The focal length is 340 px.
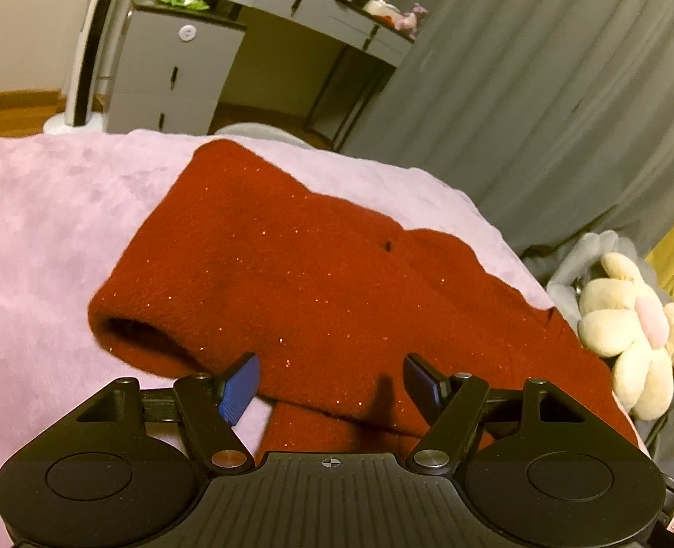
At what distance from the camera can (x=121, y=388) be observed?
8.0cm

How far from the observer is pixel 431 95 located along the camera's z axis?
4.245 ft

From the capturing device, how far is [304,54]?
1491 millimetres

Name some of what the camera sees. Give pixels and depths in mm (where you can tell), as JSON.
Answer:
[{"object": "pink bed cover", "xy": [30, 248]}, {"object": "red knit cardigan", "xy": [309, 285], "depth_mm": 199}, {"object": "grey dresser", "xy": [177, 65], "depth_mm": 890}, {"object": "cream flower-shaped plush", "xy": [631, 331]}]

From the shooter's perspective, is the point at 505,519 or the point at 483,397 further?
the point at 483,397

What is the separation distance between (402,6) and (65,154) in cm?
177.7

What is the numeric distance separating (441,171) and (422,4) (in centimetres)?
89.9

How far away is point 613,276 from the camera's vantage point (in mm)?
775

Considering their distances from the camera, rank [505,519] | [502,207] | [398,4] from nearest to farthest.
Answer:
1. [505,519]
2. [502,207]
3. [398,4]

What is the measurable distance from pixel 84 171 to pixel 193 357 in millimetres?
183

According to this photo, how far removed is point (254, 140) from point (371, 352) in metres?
0.280

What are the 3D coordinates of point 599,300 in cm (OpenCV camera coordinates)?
(74.9, 7.3, 76.4)

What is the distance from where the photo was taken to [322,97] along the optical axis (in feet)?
5.842

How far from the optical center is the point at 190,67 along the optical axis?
3.027 ft

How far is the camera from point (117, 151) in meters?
0.236

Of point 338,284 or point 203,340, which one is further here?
point 338,284

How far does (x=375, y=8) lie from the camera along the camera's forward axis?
51.78 inches

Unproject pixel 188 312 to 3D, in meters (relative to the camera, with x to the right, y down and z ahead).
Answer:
(-0.066, 0.017, 0.140)
